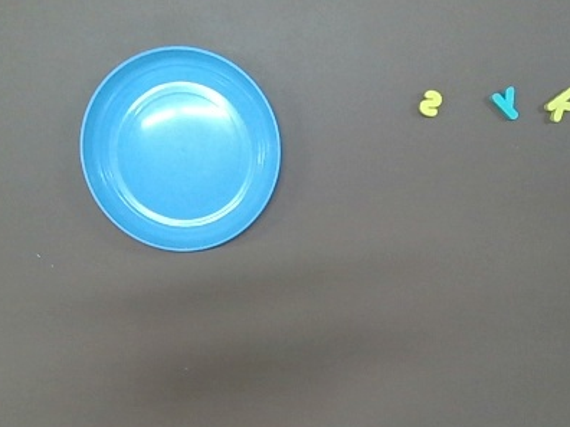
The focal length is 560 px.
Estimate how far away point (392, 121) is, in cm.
57.5
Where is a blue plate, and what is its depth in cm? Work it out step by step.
Position in the image: (180, 145)
Edge pixels: (180, 48), (180, 250)
Apparent span = 250 − 48 = 202 px
Real span ≈ 19.8 cm
Depth = focal length × real span ÷ apparent span = 560 × 19.8 ÷ 202 = 54.9 cm
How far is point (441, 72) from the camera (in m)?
0.564
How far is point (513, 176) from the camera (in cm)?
59.3
